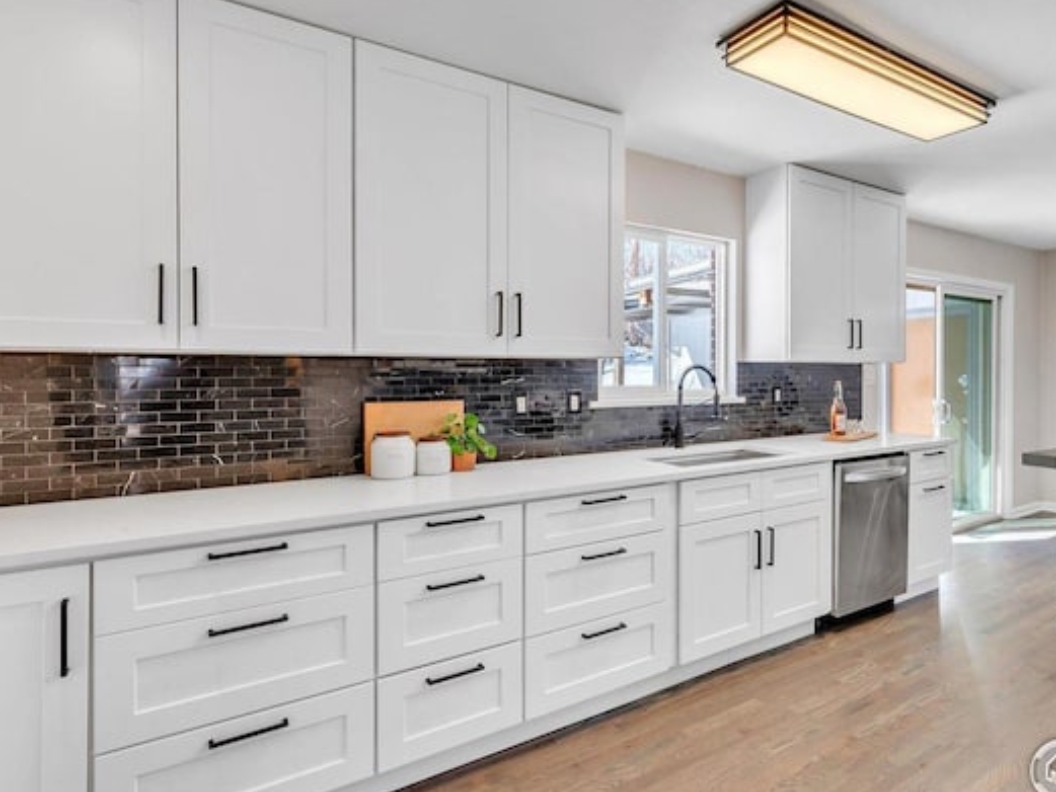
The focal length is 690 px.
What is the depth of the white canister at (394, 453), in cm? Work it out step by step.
Edges: (367, 456), (415, 456)
Physical size ≈ 16.8 cm
Size in pixels = 415 - 367 = 48 px
Distance = focal length × physical size / size in pixels = 690 × 16.8 / 48 = 241.5 cm
